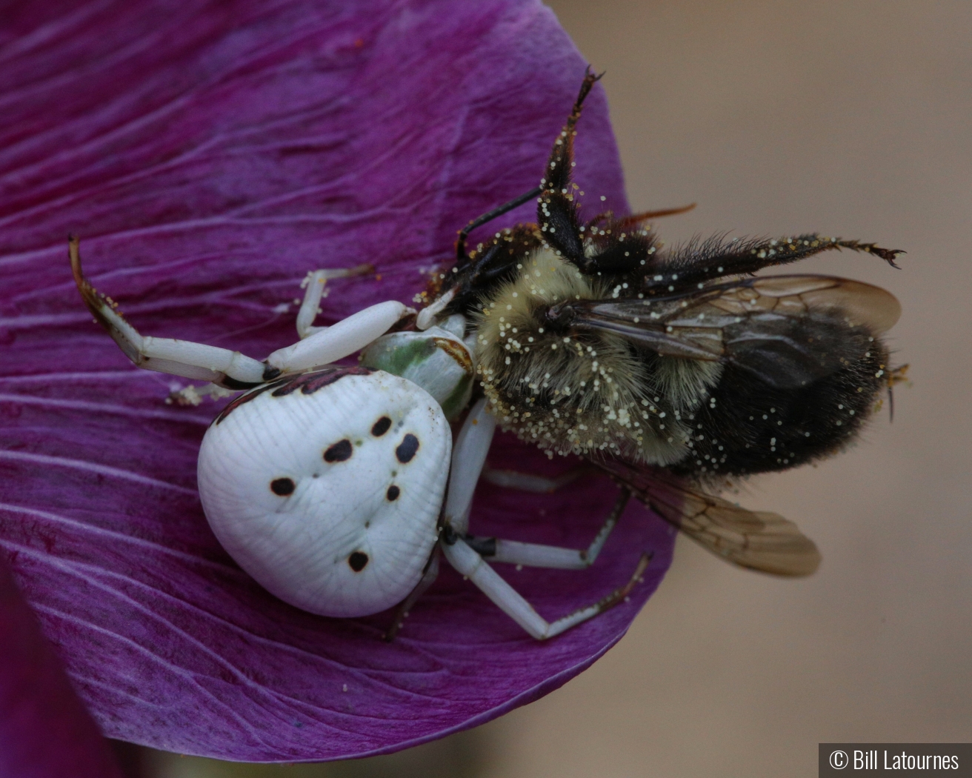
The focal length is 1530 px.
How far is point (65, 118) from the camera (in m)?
0.051
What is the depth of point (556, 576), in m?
0.055
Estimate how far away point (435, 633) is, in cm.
5.2
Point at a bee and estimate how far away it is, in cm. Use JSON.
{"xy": [670, 356], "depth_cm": 4.7}
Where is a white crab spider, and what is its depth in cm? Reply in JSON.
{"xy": [350, 460], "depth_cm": 4.6}
